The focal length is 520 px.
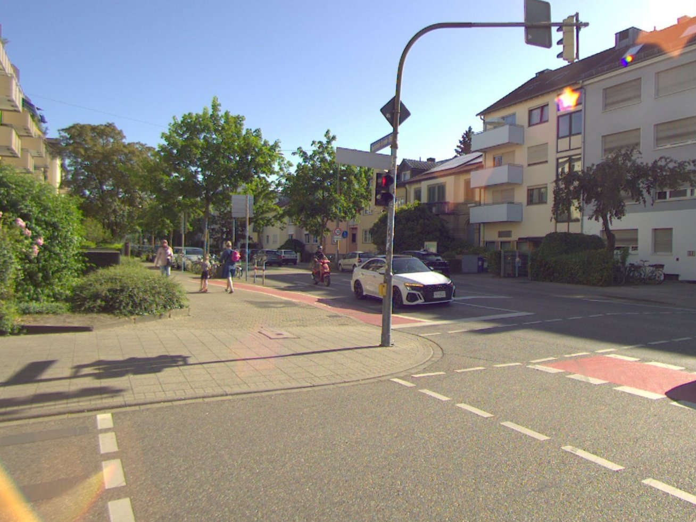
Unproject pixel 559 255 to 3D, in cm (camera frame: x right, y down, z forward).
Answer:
(1042, -25, 2507)

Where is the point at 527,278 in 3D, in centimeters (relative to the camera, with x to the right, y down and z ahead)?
(887, 84, 2535)

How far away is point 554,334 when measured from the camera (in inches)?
375

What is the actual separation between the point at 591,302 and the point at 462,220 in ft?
96.8

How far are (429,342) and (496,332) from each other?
163 cm

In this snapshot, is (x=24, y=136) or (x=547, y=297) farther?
(x=24, y=136)

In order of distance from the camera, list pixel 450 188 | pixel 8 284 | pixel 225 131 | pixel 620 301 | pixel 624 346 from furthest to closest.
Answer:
pixel 450 188
pixel 225 131
pixel 620 301
pixel 8 284
pixel 624 346

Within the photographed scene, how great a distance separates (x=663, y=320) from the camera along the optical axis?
10.9m

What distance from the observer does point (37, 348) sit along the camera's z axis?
7689 mm

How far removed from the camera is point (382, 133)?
9308 mm

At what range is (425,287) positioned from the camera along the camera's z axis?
15.1m

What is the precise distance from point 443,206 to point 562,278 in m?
20.7

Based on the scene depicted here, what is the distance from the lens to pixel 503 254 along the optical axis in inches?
1142

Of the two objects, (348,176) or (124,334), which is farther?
(348,176)

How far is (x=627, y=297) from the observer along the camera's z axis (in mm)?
17454

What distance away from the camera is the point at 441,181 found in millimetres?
45398

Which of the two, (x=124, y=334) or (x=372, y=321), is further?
(x=372, y=321)

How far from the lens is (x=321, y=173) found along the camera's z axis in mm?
41424

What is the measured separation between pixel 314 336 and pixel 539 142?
1238 inches

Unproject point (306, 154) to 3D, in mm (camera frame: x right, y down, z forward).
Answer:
(-3317, -8275, 42446)

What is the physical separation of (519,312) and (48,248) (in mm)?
10350

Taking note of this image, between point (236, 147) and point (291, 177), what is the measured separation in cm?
1553

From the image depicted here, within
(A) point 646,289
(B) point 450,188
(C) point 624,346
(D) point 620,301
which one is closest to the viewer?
(C) point 624,346
